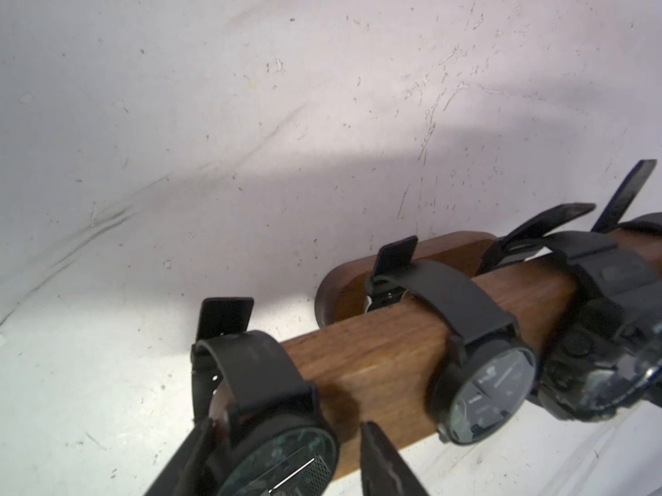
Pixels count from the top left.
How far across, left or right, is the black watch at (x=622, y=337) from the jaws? About 12 centimetres to the right.
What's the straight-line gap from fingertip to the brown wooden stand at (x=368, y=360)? 3 centimetres in a straight line.
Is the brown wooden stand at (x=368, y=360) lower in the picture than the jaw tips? No.
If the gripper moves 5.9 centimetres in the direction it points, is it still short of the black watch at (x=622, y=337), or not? No.
